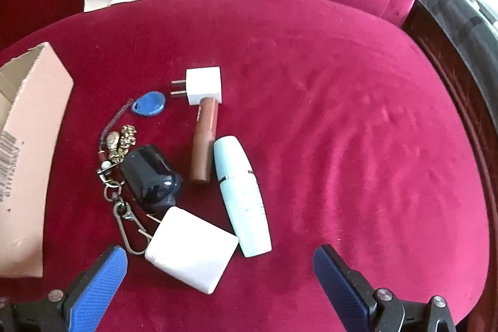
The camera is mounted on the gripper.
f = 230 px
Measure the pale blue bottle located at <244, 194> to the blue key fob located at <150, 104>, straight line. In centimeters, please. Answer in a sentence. The segment joining the pale blue bottle located at <244, 194> and the blue key fob located at <150, 104> has a length of 12.2 centimeters.
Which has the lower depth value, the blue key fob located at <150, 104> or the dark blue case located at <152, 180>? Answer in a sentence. Between the blue key fob located at <150, 104> and the dark blue case located at <152, 180>, the one that comes first in depth is the dark blue case.
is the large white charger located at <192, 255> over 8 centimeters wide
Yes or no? No
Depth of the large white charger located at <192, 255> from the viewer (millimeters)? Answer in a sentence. The large white charger located at <192, 255> sits 137 millimeters from the camera.
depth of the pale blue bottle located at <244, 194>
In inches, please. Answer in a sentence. In camera coordinates, the pale blue bottle located at <244, 194> has a depth of 6.1 inches.
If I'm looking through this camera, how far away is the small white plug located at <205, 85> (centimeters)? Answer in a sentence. The camera is separated from the small white plug located at <205, 85> by 17.7 centimeters.
